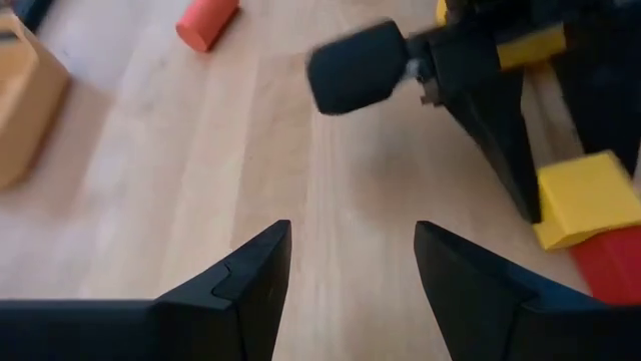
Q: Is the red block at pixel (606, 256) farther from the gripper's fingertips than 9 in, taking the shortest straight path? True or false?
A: false
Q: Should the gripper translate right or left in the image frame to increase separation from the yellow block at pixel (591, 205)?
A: left
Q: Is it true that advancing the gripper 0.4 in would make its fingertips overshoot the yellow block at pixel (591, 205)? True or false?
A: false
